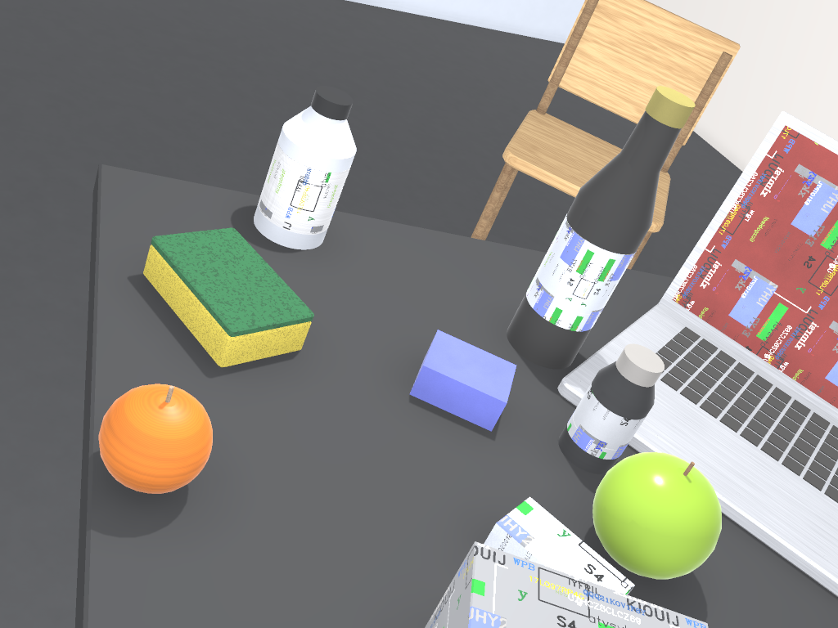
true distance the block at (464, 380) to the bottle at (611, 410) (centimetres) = 10.3
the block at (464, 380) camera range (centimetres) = 68.9
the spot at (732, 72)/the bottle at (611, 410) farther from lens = spot at (732, 72)
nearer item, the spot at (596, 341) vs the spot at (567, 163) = spot at (596, 341)
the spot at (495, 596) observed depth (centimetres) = 47.2
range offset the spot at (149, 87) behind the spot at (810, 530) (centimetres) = 236.7
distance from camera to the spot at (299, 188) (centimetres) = 76.9
